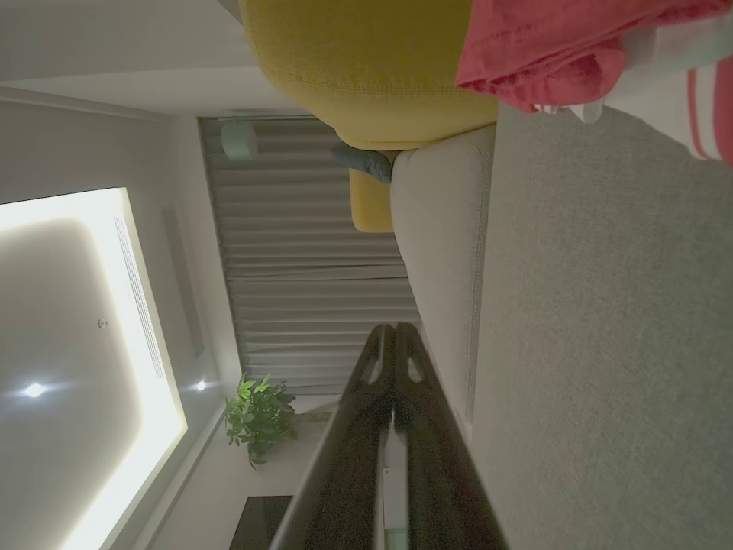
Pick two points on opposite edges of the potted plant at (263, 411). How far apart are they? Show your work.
Physical size ≈ 66.7 cm
Opposite edges: (229, 439), (286, 393)
Size in the image = √((286 − 229)² + (439 − 393)²) = 73 px
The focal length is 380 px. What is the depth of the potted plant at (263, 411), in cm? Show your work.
Distance = focal length × physical size / size in the image = 380 × 66.7 / 73 = 347.2 cm
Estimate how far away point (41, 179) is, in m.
2.070
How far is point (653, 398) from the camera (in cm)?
15.9
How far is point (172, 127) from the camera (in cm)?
328.6
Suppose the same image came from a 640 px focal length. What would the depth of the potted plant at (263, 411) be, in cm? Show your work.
Distance = focal length × physical size / size in the image = 640 × 66.7 / 73 = 584.8 cm
